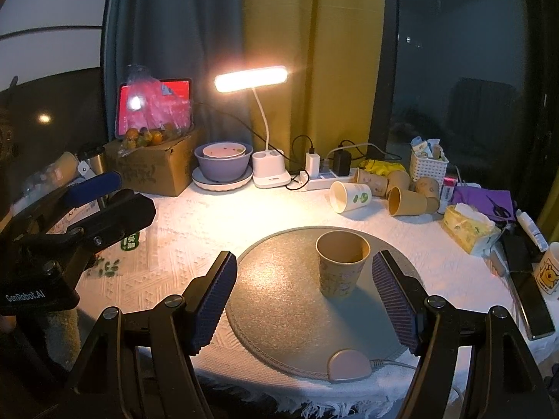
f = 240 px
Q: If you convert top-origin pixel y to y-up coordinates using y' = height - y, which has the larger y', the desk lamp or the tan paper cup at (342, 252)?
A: the desk lamp
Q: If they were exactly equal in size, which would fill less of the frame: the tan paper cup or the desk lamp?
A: the desk lamp
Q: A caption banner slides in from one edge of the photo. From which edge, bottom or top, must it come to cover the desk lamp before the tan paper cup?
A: top
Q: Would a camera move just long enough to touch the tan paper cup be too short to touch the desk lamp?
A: yes
